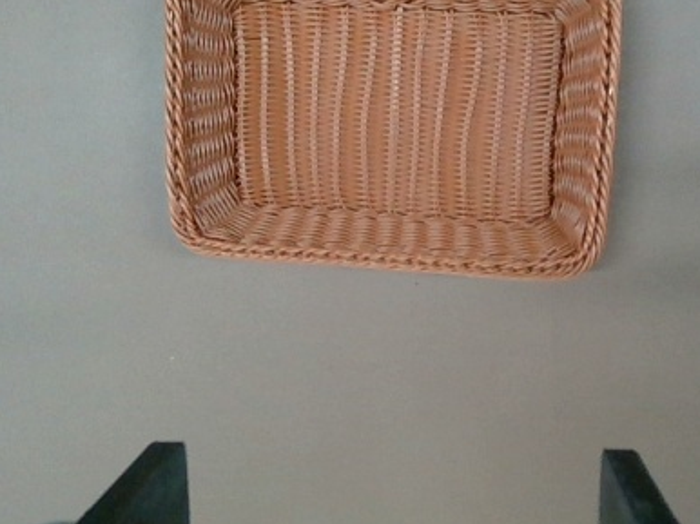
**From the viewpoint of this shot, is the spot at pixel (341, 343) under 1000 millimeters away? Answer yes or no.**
Yes.

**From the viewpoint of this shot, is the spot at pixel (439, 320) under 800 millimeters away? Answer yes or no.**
Yes.

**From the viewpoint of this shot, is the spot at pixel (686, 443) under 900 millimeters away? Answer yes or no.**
Yes.

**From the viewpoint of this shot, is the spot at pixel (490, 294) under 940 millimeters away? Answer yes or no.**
Yes.

